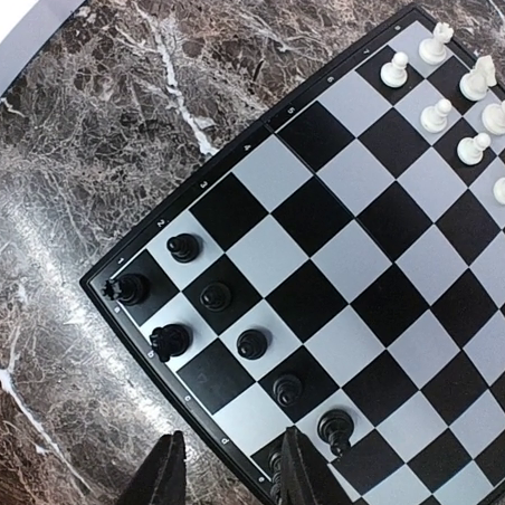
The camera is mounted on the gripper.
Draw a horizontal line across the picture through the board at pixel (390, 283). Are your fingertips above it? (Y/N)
N
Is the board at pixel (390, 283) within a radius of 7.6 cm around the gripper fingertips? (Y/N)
N
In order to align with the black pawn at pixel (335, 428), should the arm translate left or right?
Right
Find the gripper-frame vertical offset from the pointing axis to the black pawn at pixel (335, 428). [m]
Down: 0.069 m
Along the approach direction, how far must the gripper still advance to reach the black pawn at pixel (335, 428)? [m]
0.061 m
